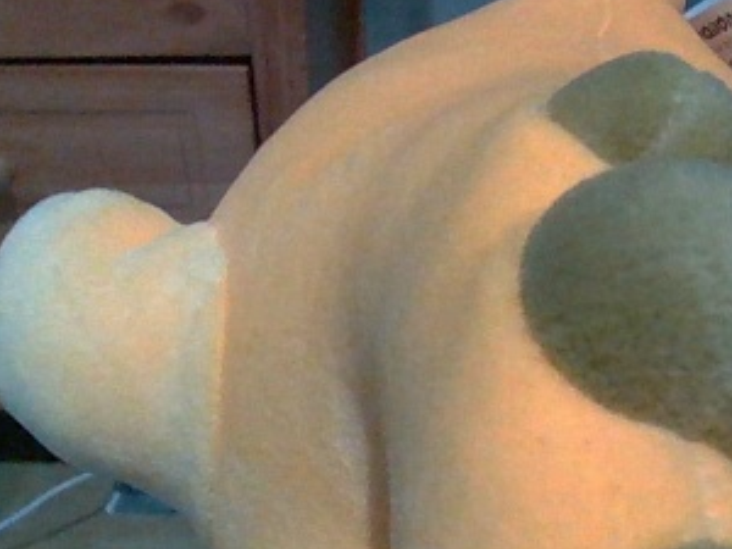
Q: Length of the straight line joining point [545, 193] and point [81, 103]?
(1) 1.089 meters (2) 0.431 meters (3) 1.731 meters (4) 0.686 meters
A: 4
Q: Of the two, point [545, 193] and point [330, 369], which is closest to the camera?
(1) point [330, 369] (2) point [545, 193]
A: 2
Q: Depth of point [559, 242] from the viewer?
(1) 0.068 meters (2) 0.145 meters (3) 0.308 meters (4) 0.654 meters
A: 1
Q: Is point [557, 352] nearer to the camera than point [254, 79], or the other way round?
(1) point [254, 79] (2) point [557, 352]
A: 2
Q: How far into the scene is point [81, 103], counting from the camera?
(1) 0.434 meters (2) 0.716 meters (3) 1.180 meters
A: 2
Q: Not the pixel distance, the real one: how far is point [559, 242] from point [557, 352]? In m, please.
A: 0.008 meters
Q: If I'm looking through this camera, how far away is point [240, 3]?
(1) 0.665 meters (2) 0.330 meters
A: 1
